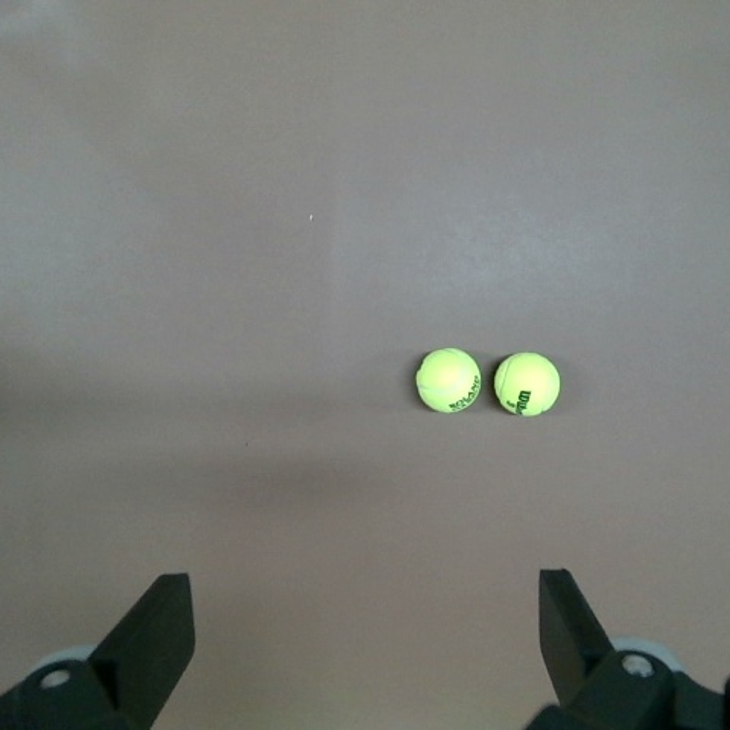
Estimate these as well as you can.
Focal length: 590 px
From the end effector fingertips to the ball at pixel (447, 379) it is seventeen inches.
